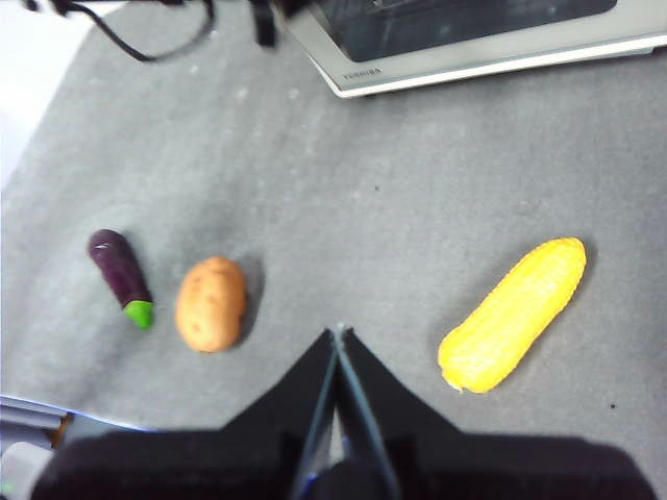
How much farther forward along the tool axis is the corn cob than the fingertips? About 15.4 cm.
to reach the corn cob do the jaws go right? Write 1 for yes and 0 for no. 1
